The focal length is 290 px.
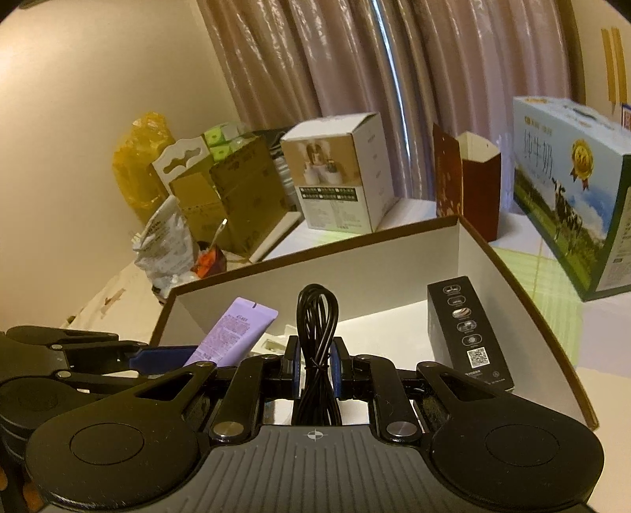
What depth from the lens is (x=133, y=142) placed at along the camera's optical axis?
1118 mm

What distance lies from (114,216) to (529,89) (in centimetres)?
202.9

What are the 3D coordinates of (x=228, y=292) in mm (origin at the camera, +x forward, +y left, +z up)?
(330, 100, -23)

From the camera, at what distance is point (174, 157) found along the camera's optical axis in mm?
1214

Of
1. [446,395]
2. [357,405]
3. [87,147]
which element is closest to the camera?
[446,395]

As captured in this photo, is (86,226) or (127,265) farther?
(127,265)

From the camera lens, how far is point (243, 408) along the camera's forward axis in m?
0.065

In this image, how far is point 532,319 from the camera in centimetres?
17.5

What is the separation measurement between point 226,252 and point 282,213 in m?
0.361

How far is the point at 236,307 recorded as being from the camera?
207 mm

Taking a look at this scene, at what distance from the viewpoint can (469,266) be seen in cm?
28.5

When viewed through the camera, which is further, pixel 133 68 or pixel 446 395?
pixel 133 68

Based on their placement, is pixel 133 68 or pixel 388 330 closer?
pixel 388 330

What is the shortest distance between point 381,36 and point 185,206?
108.4 centimetres

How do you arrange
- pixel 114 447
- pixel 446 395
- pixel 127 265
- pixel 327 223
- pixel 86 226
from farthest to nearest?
pixel 127 265 → pixel 86 226 → pixel 327 223 → pixel 446 395 → pixel 114 447

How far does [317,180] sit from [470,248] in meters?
0.282

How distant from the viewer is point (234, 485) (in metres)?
0.040

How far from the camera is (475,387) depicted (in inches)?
2.81

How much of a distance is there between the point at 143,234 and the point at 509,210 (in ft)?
3.645

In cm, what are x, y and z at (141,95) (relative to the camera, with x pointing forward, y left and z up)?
(117.4, 93.9, 95.9)

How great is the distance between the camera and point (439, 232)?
0.292m

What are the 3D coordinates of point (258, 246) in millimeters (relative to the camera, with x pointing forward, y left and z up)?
(1234, 240, 113)

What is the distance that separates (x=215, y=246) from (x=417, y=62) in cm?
110.9
